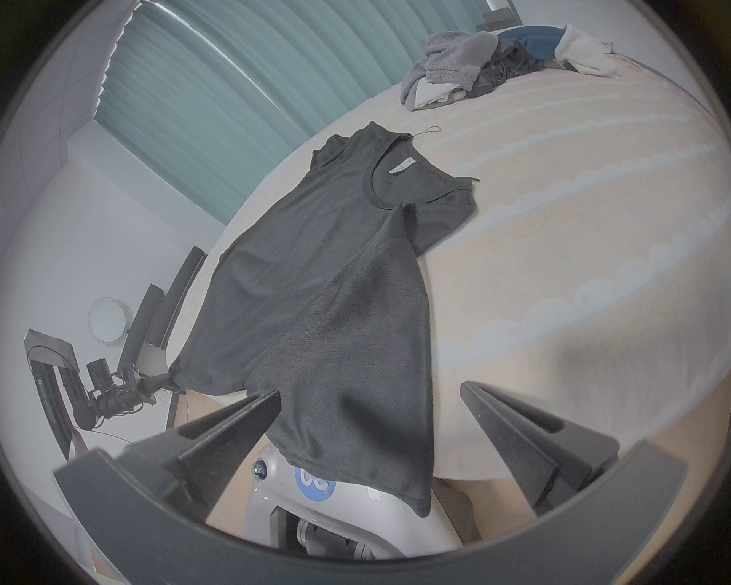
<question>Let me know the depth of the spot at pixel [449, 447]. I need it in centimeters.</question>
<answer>Approximately 7.5 cm.</answer>
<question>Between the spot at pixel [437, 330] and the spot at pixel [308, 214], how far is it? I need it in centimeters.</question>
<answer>roughly 25.9 cm</answer>
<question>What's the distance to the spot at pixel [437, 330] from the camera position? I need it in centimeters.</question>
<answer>I'd estimate 10.4 cm.</answer>
